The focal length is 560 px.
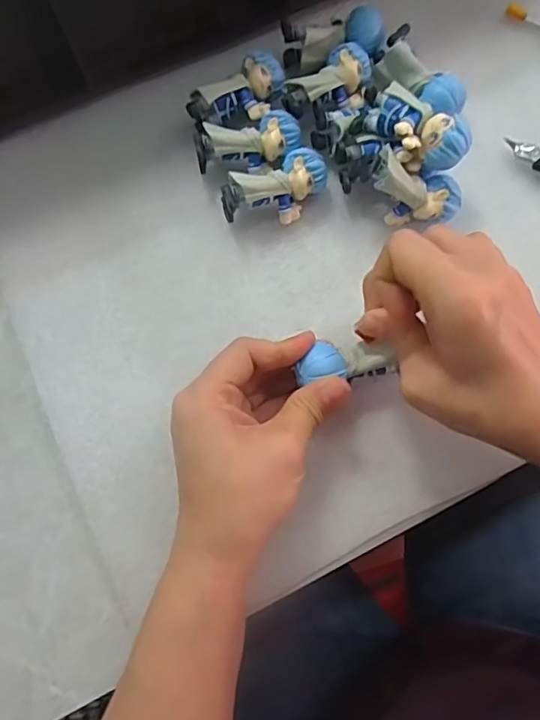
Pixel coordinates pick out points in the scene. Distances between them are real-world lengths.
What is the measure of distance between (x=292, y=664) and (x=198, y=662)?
0.828ft

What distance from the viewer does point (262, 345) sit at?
268 mm

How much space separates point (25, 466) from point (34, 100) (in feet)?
0.72

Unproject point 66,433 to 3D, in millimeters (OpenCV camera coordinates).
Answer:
(-109, 40, 298)

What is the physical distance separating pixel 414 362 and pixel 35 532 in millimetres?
215

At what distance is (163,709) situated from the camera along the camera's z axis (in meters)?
0.23

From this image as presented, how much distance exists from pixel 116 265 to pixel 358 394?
16.0cm

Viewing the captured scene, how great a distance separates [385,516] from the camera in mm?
295

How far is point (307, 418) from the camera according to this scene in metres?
0.26

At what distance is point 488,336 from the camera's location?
22.3 centimetres

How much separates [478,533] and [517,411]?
30.8cm

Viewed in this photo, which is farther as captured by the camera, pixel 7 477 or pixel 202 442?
pixel 7 477

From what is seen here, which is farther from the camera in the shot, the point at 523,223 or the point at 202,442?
the point at 523,223

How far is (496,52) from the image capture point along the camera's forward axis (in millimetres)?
354

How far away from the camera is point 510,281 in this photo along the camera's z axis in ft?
0.76

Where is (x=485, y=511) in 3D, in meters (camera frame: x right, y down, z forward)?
(0.191, 0.134, 0.493)

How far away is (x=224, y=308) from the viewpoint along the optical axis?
0.32 metres

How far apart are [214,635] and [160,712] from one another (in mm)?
38

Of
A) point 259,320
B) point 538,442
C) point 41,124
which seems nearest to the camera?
point 538,442

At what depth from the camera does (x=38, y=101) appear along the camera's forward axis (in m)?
0.34

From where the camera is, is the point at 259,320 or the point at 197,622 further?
the point at 259,320

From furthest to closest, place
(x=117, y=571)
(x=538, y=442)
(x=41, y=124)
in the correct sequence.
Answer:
(x=41, y=124), (x=117, y=571), (x=538, y=442)

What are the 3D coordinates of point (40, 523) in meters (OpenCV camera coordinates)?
(-0.123, 0.087, 0.297)
